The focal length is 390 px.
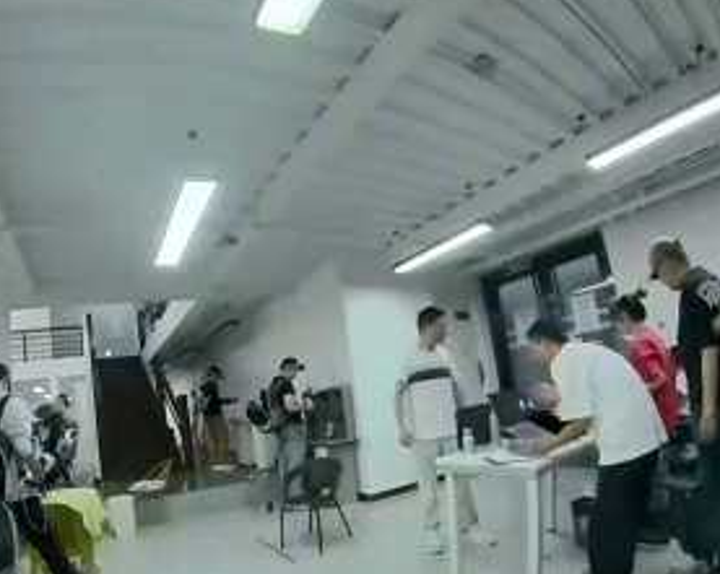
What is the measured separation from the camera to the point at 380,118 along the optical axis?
108.84 inches

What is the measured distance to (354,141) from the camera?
2942 mm

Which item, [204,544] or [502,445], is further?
[204,544]

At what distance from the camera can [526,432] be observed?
2229mm

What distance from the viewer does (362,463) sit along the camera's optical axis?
4.02 metres

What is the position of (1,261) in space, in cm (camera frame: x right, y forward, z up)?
(-312.2, 262.2, 44.6)

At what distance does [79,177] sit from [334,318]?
3.04 m

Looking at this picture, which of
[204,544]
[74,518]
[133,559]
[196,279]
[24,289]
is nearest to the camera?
[74,518]

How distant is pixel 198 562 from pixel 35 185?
121.92 inches

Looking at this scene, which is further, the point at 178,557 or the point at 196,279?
the point at 196,279

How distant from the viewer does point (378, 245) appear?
16.186 ft

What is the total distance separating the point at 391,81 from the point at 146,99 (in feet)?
4.25

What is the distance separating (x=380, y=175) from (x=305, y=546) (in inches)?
121.12

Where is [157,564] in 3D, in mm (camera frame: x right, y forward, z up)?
(-1401, 2189, -2096)

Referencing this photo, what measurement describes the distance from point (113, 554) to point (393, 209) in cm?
415.8

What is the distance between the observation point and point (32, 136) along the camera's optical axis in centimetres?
177.1

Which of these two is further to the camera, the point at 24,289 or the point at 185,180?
the point at 24,289

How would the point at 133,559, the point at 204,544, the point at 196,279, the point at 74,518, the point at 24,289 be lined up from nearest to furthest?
1. the point at 74,518
2. the point at 133,559
3. the point at 204,544
4. the point at 24,289
5. the point at 196,279

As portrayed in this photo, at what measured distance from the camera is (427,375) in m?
2.82

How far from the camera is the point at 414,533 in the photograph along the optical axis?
9.441ft

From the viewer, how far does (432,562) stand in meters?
2.31

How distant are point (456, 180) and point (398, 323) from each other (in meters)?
1.76

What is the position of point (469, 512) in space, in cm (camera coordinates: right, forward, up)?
(89.3, 269.0, -155.7)
